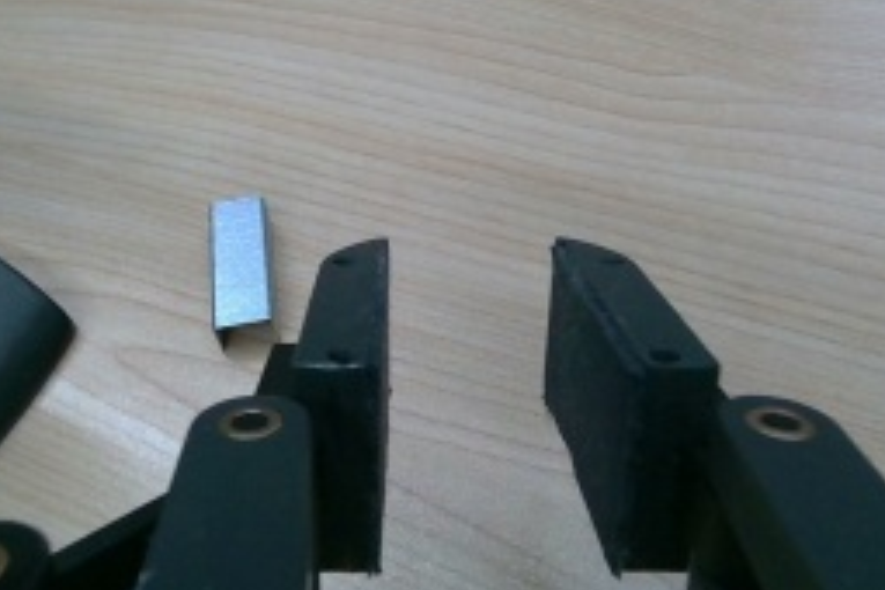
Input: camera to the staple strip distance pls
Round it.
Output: 17 centimetres
